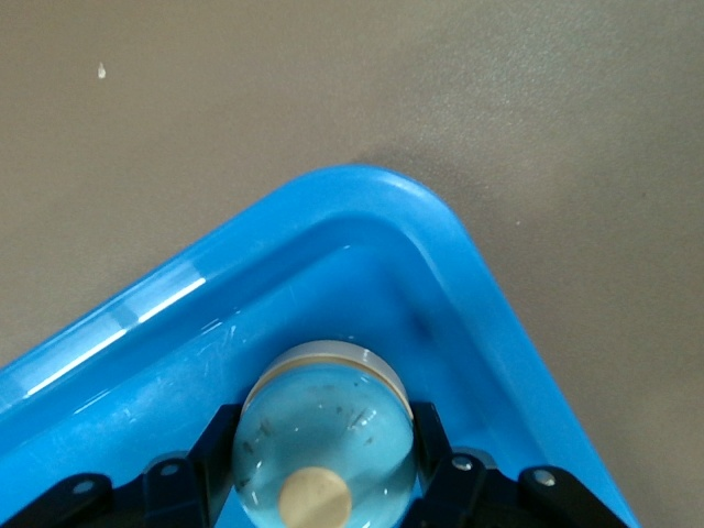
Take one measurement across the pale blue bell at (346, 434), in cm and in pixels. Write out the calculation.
True size ≈ 5.4 cm
Endpoints: (235, 434), (414, 434)
Apparent size = 414 - 235 = 179 px
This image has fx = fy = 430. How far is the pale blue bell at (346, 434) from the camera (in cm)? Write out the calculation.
Distance from the camera = focal length · true size / apparent size = 430 · 5.4 / 179 = 13.0 cm
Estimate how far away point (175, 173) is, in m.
0.15
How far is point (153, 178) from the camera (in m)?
0.15
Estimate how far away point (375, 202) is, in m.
0.12
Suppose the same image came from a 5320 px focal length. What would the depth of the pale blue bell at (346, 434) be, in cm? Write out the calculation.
Distance from the camera = focal length · true size / apparent size = 5320 · 5.4 / 179 = 160.5 cm
